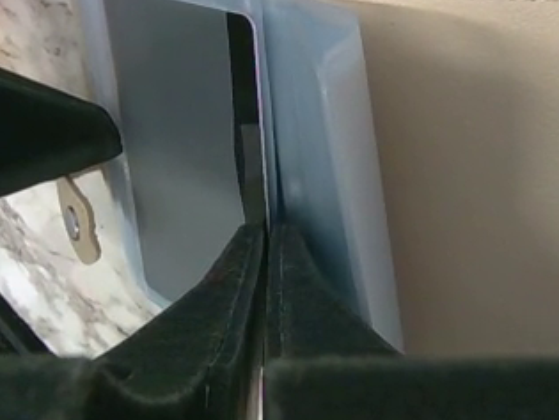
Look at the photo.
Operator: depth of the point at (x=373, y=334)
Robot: The camera is 8.9 centimeters from the point at (x=373, y=334).
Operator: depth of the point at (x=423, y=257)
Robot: The camera is 12.8 centimeters from the point at (x=423, y=257).
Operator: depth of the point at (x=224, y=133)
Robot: The camera is 15.9 centimeters from the point at (x=224, y=133).
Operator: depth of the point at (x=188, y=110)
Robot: The camera is 16.8 centimeters from the point at (x=188, y=110).
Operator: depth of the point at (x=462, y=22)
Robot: The camera is 10.3 centimeters from the point at (x=462, y=22).
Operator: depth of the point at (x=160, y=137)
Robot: The camera is 18.3 centimeters from the point at (x=160, y=137).
